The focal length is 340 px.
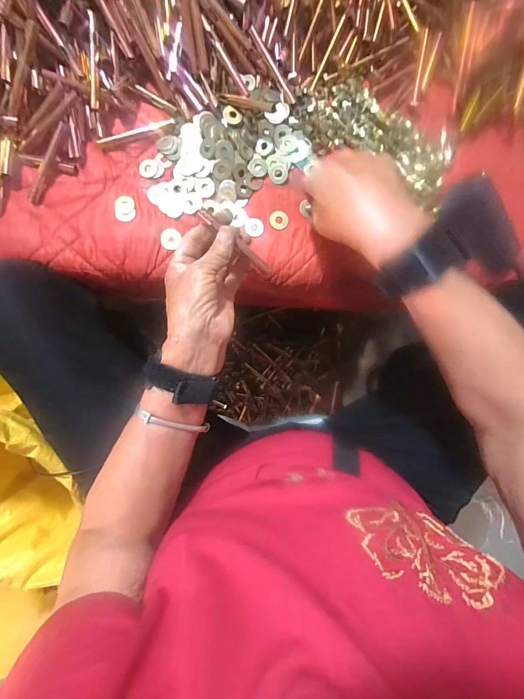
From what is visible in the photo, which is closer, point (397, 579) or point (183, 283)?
point (397, 579)

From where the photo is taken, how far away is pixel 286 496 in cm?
30.6

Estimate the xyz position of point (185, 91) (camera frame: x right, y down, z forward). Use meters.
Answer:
(-0.087, -0.295, 0.391)

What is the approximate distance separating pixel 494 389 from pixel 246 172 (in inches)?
13.30

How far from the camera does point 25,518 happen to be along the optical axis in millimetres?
556

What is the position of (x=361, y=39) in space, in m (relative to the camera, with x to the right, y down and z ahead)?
(0.116, -0.361, 0.399)

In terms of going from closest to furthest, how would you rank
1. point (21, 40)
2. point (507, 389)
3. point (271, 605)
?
point (271, 605), point (507, 389), point (21, 40)

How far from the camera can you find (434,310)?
26.1 centimetres

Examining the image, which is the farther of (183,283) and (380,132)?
(380,132)

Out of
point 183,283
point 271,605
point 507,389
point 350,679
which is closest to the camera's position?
point 350,679

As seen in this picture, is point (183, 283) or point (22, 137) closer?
point (183, 283)

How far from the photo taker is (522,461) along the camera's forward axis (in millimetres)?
247

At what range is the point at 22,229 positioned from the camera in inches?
15.00

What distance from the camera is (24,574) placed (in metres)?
0.51

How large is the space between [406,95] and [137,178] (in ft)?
1.13

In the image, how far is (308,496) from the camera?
0.31m

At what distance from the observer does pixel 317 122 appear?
1.322ft

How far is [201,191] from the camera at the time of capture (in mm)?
397

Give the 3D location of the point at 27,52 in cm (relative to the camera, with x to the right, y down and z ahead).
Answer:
(-23.9, -30.3, 34.9)

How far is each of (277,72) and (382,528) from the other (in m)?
0.48

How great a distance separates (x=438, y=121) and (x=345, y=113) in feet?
0.39

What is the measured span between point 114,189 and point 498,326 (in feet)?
1.33

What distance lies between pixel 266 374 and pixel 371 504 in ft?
1.49
